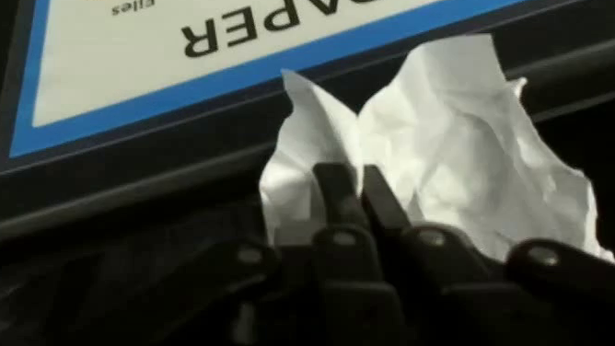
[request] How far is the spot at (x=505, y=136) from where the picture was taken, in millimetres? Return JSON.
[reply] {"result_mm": 164}
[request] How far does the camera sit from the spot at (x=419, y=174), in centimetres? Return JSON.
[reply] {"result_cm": 16.6}
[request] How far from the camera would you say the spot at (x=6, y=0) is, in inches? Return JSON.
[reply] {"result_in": 10.9}
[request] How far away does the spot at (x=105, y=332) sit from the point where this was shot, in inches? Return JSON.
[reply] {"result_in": 3.9}
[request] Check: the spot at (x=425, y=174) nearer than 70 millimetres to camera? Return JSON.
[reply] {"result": false}
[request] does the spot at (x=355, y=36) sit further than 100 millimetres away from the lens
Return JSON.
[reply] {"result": true}
